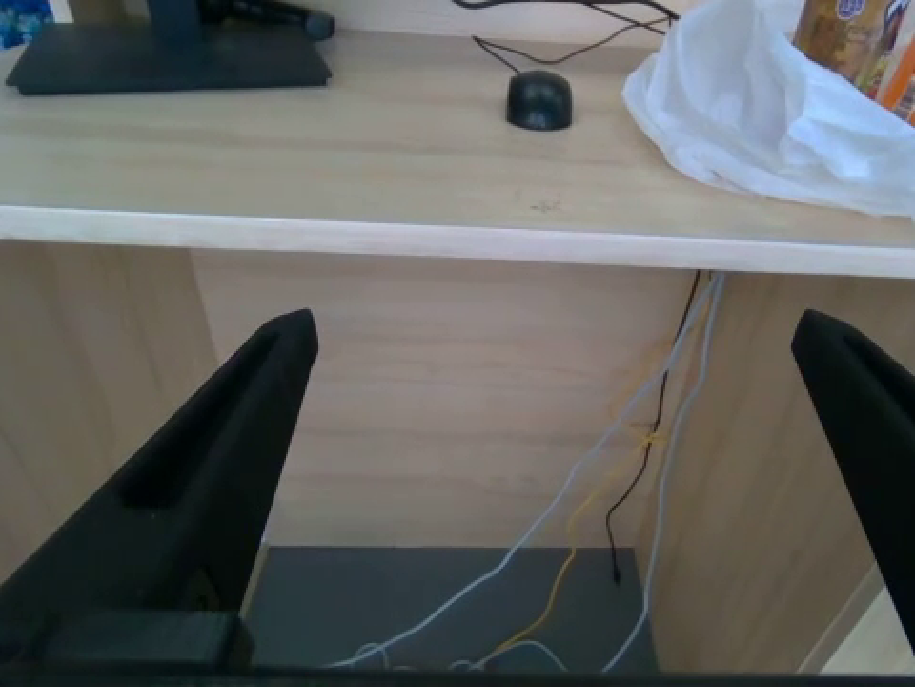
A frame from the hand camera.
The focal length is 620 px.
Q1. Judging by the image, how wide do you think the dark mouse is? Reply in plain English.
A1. 46 millimetres wide.

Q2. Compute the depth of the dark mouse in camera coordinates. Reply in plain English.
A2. 450 millimetres.

